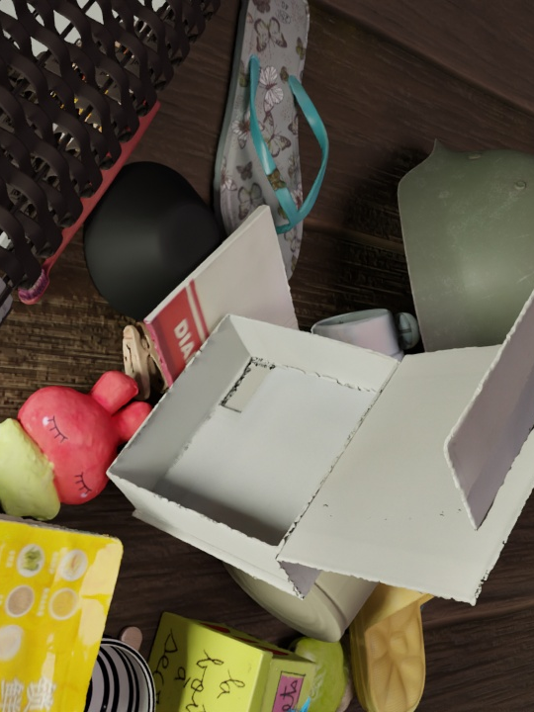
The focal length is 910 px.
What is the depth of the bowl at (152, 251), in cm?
69.0
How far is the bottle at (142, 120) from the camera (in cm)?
63.3
